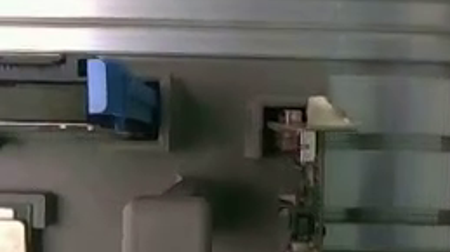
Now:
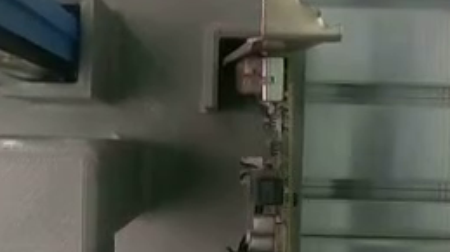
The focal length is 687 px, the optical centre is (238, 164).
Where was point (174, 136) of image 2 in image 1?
[224, 175]
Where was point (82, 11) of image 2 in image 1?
[161, 86]
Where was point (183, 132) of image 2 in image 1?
[230, 172]
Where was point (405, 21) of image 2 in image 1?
[402, 85]
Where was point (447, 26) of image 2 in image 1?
[434, 89]
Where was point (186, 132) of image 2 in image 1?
[233, 172]
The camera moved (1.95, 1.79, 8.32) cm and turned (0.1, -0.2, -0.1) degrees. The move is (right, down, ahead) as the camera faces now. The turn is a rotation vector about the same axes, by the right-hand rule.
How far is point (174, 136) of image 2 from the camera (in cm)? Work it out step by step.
In image 1: (224, 175)
Lens distortion: small
Corrected for the turn = (224, 175) rotated by (-0.1, 0.2, 0.1) degrees = (226, 176)
Shift in x = 226 - 174 = 52 px
Pixels from centre = 226 - 238 = -12 px
Depth = (focal length · move right - pixels from centre · move ahead) / shift = (687 · 1.95 - (-12) · 8.32) / 52 = (1339.65 - (-99.84)) / 52 = 1439.49 / 52 = 27.7 cm
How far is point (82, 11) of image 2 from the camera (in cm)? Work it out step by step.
In image 1: (161, 86)
Lens distortion: small
Corrected for the turn = (161, 86) rotated by (-0.1, 0.2, 0.1) degrees = (164, 87)
Shift in x = 164 - 82 = 82 px
Pixels from centre = 164 - 238 = -74 px
Depth = (focal length · move right - pixels from centre · move ahead) / shift = (687 · 1.95 - (-74) · 8.32) / 82 = (1339.65 - (-615.68)) / 82 = 1955.33 / 82 = 23.8 cm
